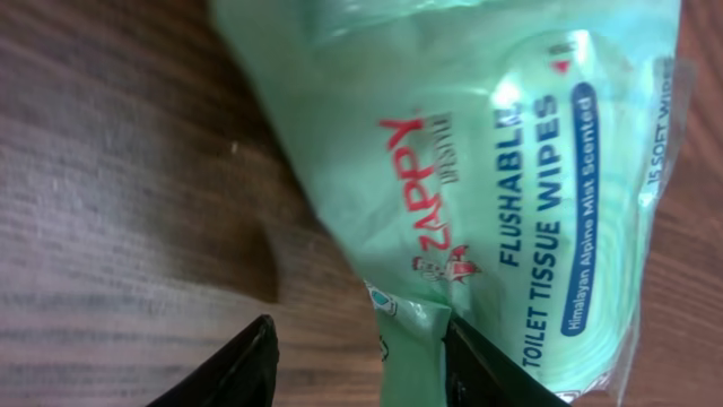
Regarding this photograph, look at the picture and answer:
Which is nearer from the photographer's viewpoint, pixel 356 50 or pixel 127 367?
pixel 356 50

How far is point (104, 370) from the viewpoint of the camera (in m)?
0.100

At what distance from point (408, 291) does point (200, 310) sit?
57mm

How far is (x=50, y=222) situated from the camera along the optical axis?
78 millimetres

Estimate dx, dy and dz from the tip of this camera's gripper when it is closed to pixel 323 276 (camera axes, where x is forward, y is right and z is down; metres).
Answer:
(0.012, -0.010, -0.013)

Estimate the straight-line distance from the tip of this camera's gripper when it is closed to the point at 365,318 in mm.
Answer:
26

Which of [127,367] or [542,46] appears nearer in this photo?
[542,46]

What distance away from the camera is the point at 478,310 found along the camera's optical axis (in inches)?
3.70

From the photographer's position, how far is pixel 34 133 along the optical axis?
0.070 metres

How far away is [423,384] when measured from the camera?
98 mm

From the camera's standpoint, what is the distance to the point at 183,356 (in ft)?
0.347

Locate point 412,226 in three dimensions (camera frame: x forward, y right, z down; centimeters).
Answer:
(8.7, 1.3, 0.6)

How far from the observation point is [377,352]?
0.428 ft

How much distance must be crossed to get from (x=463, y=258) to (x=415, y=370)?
34mm

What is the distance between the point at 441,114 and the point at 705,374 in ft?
0.989

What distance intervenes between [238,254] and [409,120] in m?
0.055

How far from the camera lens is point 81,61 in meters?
0.067

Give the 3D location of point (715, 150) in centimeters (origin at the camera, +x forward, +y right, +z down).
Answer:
(13.4, 13.2, -1.9)

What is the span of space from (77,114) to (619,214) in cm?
12.3

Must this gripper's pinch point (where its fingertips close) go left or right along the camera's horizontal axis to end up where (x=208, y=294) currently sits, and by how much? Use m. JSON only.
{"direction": "left", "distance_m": 0.040}

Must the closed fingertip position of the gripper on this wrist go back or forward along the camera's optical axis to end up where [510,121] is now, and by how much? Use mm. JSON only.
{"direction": "back", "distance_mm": 19}

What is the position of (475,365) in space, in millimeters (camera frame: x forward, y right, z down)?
(71, 23, 32)

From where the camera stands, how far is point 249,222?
3.62 inches
